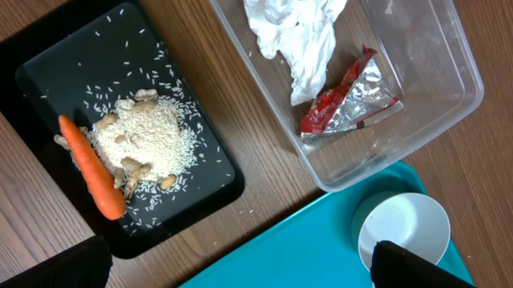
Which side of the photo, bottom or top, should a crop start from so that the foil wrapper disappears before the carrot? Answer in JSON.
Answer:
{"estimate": "top"}
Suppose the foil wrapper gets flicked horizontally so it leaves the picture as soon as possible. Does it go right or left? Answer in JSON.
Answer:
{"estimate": "right"}
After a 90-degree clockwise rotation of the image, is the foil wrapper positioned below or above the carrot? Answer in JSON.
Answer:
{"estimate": "below"}
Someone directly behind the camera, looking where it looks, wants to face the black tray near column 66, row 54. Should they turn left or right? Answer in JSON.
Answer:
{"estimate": "left"}
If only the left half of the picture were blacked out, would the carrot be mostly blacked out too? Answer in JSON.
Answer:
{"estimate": "yes"}
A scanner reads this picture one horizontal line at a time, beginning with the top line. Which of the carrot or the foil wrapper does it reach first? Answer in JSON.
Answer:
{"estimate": "the foil wrapper"}
